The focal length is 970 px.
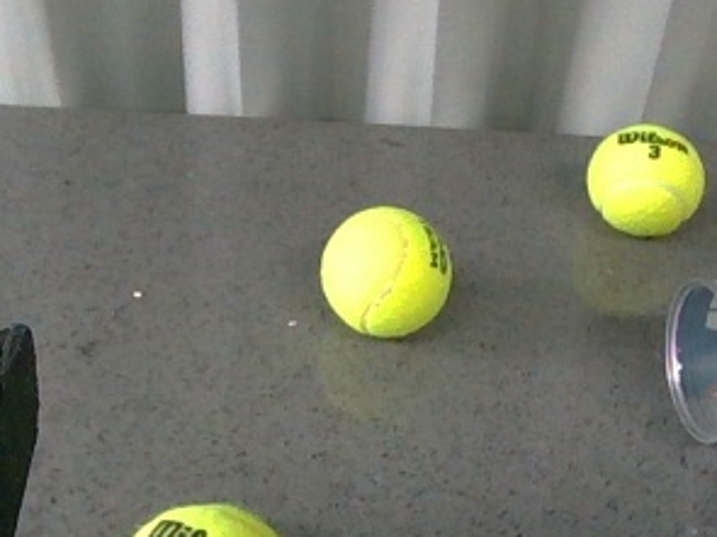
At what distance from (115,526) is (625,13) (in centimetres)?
46.1

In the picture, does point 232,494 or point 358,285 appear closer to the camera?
point 232,494

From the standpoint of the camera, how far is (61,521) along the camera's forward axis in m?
0.41

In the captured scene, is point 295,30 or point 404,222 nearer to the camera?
point 404,222

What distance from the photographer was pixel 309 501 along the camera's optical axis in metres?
0.43

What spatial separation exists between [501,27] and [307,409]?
0.33 m

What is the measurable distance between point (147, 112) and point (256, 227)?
0.17m

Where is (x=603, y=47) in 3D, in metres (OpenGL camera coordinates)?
(0.171, 0.154, -0.666)

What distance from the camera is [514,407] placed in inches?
18.94

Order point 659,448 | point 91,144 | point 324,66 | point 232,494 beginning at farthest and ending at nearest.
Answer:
point 324,66 > point 91,144 > point 659,448 > point 232,494

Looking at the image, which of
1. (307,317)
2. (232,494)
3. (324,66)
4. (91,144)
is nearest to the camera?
(232,494)

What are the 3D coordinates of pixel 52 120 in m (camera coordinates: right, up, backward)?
(-0.215, 0.104, -0.670)

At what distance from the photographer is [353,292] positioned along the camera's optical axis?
0.49 m

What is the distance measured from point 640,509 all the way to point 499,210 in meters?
0.23

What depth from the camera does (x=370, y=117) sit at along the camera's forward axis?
0.71 meters

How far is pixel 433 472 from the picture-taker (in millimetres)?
445

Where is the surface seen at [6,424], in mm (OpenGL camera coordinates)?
(-33, -15, -93)

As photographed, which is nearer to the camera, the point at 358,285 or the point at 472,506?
the point at 472,506

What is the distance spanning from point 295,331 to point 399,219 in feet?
0.27

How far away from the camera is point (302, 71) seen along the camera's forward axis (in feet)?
2.29

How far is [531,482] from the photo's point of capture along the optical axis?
445mm

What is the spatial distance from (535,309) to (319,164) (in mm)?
189

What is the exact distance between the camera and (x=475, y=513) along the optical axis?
0.43m
